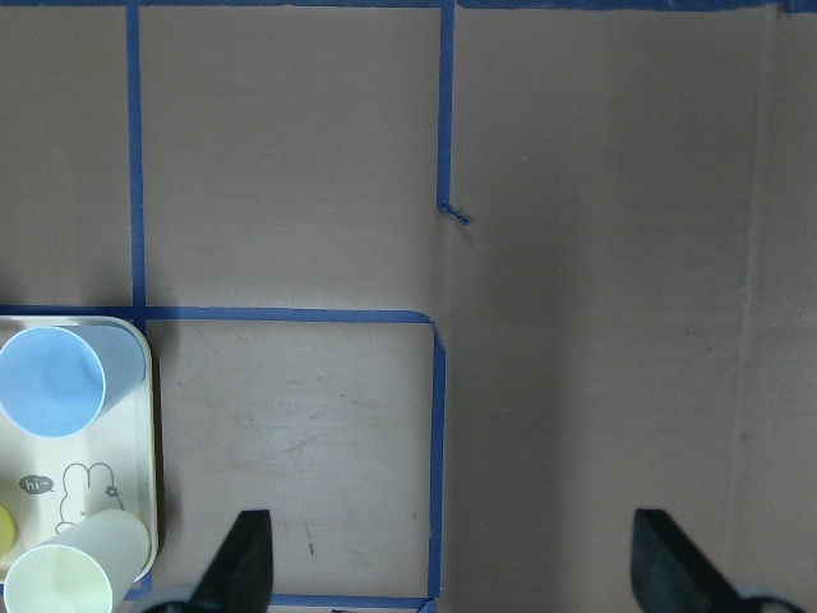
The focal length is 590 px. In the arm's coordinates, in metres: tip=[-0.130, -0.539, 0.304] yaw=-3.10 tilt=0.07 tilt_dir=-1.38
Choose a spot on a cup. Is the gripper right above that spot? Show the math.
Cup: at (64, 373)
Going straight down, the gripper lands at: (434, 363)
Offset right in the picture ≈ -0.287 m
Offset up in the picture ≈ 0.001 m
Picture right, in the arm's axes = (cos(yaw), sin(yaw)) = (cos(-3.10), sin(-3.10)) = (-0.999, -0.042)
Picture up, in the arm's axes = (-sin(yaw), cos(yaw)) = (0.042, -0.999)
Move = offset right × picture right + offset up × picture up = -0.287 × (-0.999, -0.042) + 0.001 × (0.042, -0.999) = (0.287, 0.011) m
New position = tip + move = (-0.130, -0.539) + (0.287, 0.011) = (0.157, -0.528) m
Length of the move = √(0.287² + 0.011²) = 0.287 m
Lined up (within 0.02 m)? 0.287 ≥ 0.02, so no
